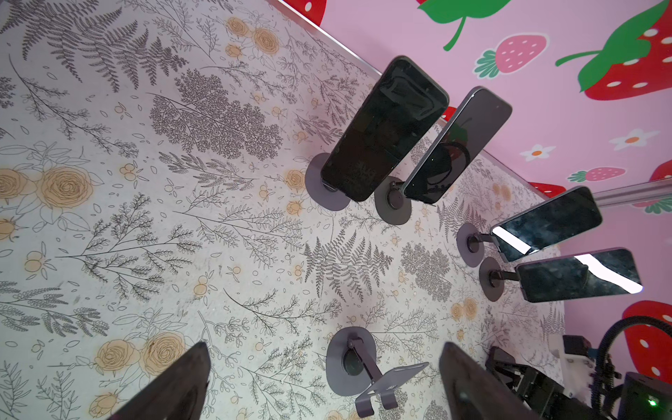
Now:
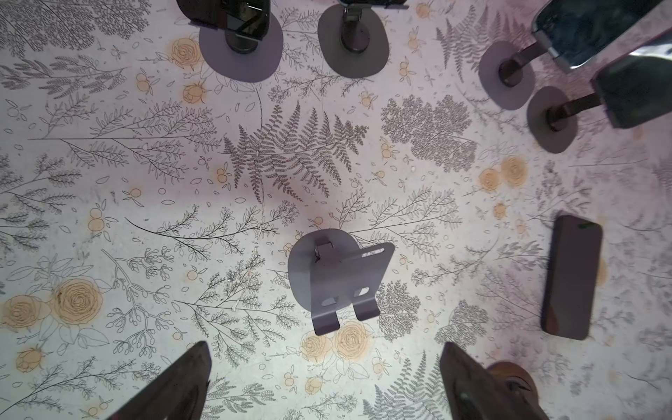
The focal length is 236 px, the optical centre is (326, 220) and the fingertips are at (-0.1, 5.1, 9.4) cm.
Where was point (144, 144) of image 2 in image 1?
[252, 234]
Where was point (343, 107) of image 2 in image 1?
[381, 241]
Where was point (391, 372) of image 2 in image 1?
out of view
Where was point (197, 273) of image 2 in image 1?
[263, 345]
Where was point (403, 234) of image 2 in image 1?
[403, 340]
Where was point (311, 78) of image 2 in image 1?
[365, 217]
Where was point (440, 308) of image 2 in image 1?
[419, 404]
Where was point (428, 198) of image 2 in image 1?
[421, 317]
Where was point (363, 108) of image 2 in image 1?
[392, 245]
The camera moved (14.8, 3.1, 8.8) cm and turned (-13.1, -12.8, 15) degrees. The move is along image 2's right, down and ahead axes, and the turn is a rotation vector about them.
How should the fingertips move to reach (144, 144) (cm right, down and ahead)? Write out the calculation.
Match in image 1: (252, 234)
Lens distortion: small
Without the rotation = (252, 234) rotated by (13.1, 12.8, -15) degrees = (305, 192)
Parallax in x = 305 - 144 = 161 px
Pixels from centre = 305 - 326 = -21 px
Depth = (focal length × move right - pixels from centre × move ahead) / parallax = (236 × 14.8 - (-21) × 8.8) / 161 = (3492.8 - (-184.8)) / 161 = 3677.6 / 161 = 22.8 cm
Right of the camera ≈ -17.6 cm
Down from the camera ≈ -7.0 cm
Offset = (right, down, depth) - fingertips = (-17.6, -7.0, 22.8) - (-0.1, 5.1, 9.4) = (-17.5, -12.1, 13.4) cm
Would the fingertips close on that exact spot? no
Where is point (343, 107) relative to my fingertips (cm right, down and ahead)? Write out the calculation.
Match in image 1: (381, 241)
Lens distortion: small
Without the rotation = (381, 241) rotated by (13.1, 12.8, -15) degrees = (438, 163)
Parallax in x = 438 - 343 = 95 px
Pixels from centre = 438 - 326 = 112 px
Depth = (focal length × move right - pixels from centre × move ahead) / parallax = (236 × 14.8 - 112 × 8.8) / 95 = (3492.8 - 985.6) / 95 = 2507.2 / 95 = 26.4 cm
Right of the camera ≈ 1.9 cm
Down from the camera ≈ -11.8 cm
Offset = (right, down, depth) - fingertips = (1.9, -11.8, 26.4) - (-0.1, 5.1, 9.4) = (2.0, -16.9, 17.0) cm
Would the fingertips close on that exact spot? no
